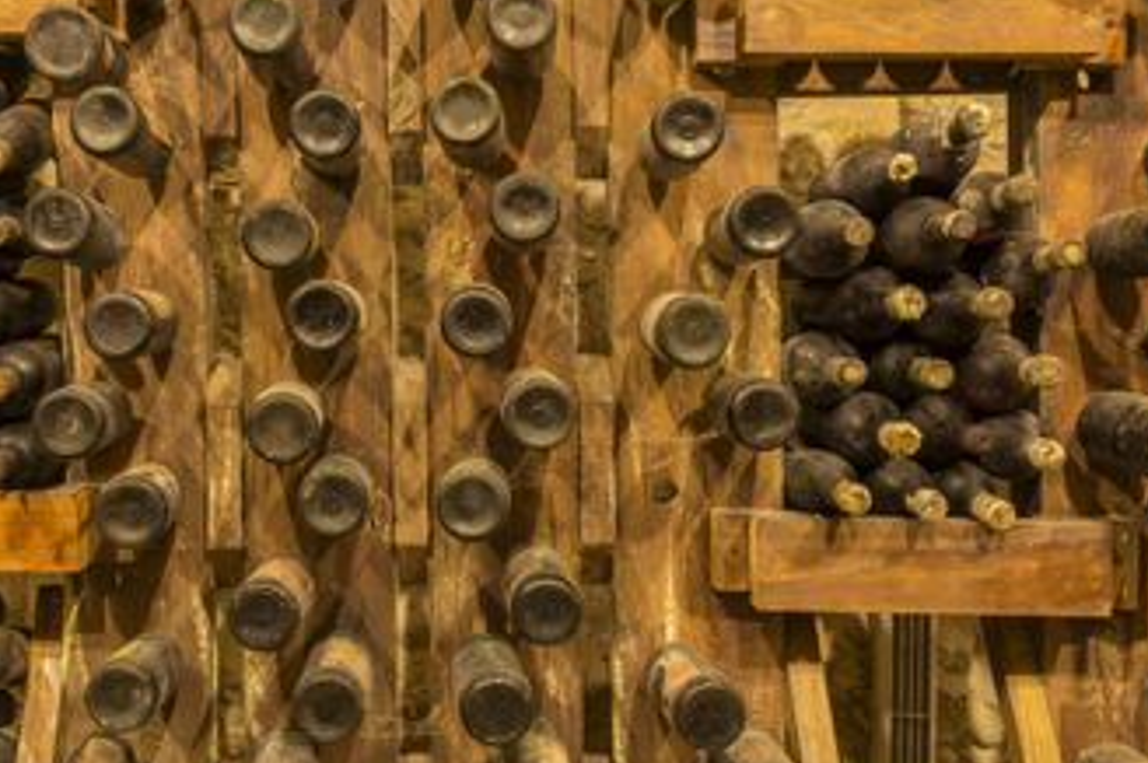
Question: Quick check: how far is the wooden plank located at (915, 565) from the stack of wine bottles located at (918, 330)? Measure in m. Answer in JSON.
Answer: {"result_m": 0.23}

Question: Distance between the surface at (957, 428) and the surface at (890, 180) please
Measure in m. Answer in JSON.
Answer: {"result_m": 0.25}

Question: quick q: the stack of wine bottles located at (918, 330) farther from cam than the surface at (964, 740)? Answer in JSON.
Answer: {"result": false}

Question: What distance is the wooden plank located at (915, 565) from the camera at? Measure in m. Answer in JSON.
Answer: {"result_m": 1.22}

